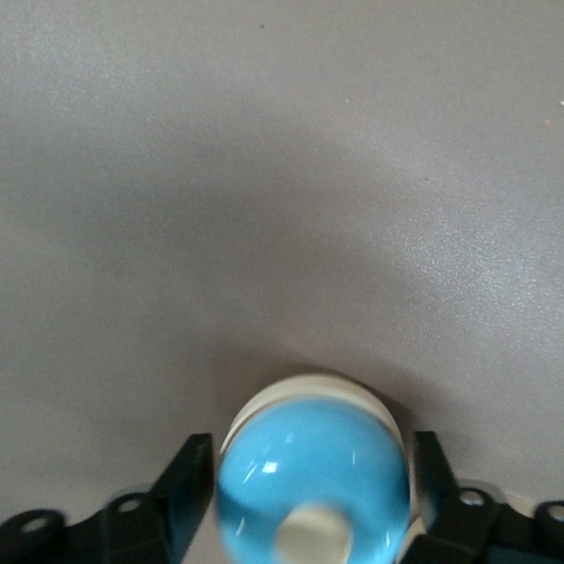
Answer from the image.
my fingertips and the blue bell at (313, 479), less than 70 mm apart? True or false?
True
